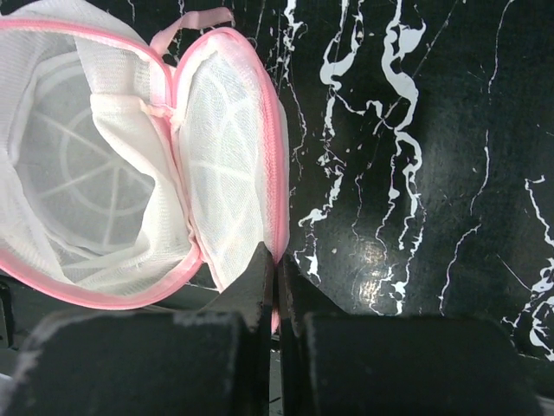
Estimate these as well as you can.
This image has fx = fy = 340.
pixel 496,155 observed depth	8.3 inches
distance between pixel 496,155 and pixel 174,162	8.3 inches
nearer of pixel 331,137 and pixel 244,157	pixel 244,157
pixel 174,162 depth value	9.1 inches
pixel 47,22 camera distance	7.0 inches
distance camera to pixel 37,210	8.1 inches
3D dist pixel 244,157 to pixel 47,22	4.9 inches
